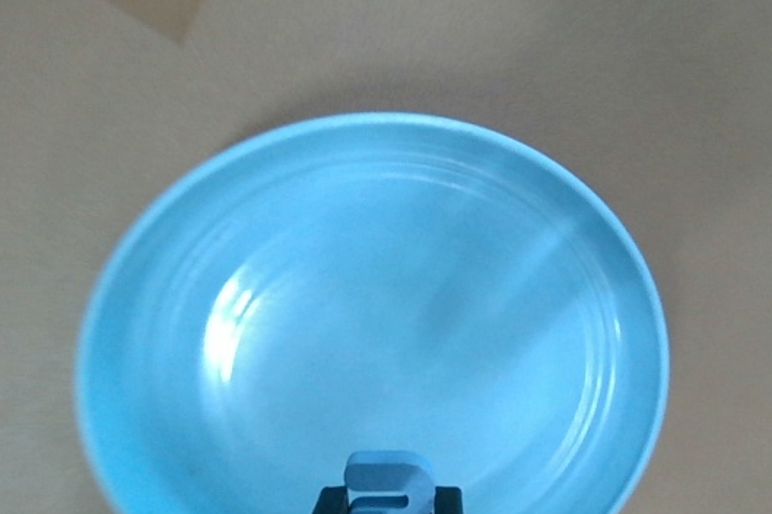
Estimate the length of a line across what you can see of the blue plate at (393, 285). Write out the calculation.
Physical size ≈ 18.8 cm
Edge pixels: (78, 353), (667, 340)
Apparent size = sqrt((667 - 78)^2 + (353 - 340)^2) = 589 px
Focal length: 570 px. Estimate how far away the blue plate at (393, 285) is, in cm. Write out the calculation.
Distance = focal length * physical size / apparent size = 570 * 18.8 / 589 = 18.2 cm
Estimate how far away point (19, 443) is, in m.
0.205
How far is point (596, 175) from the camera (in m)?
0.193
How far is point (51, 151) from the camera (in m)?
0.172
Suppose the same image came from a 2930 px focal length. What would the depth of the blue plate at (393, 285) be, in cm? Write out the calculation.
Distance = focal length * physical size / apparent size = 2930 * 18.8 / 589 = 93.5 cm
